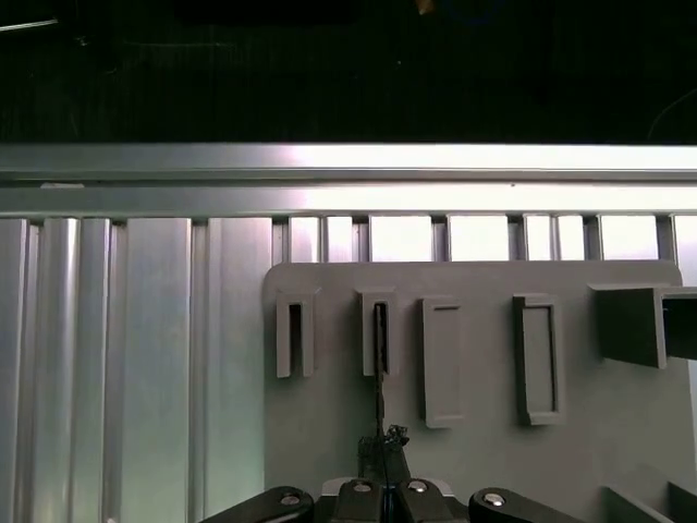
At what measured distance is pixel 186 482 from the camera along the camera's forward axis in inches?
8.01

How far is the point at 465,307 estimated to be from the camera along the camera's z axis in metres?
0.21

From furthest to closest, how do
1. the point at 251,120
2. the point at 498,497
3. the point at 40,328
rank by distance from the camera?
the point at 251,120 → the point at 40,328 → the point at 498,497

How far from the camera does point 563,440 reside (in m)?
0.21

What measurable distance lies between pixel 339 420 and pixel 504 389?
0.08m

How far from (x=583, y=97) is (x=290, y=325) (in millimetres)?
1155

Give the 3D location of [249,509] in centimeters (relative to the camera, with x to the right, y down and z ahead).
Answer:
(-2.4, 5.9, 10.4)

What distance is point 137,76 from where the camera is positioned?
39.20 inches

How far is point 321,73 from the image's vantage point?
102.0 centimetres

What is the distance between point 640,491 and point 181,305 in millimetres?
240

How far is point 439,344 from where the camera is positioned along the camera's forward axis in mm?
198

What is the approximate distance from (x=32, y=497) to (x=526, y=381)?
0.24 meters

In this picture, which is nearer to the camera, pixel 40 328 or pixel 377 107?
pixel 40 328

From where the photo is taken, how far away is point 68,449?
20.2 cm

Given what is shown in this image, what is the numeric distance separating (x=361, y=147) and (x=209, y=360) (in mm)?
128

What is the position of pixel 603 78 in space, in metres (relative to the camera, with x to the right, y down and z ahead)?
(0.642, -0.471, 1.067)

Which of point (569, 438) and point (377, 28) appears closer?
point (569, 438)

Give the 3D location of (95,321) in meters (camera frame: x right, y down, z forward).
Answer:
(-0.121, 0.026, 0.206)

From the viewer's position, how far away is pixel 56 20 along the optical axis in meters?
1.00

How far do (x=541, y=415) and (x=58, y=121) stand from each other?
117.7 cm

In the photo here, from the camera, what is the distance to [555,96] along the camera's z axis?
1.05 meters

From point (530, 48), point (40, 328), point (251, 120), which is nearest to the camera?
point (40, 328)

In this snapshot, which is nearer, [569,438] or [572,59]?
[569,438]
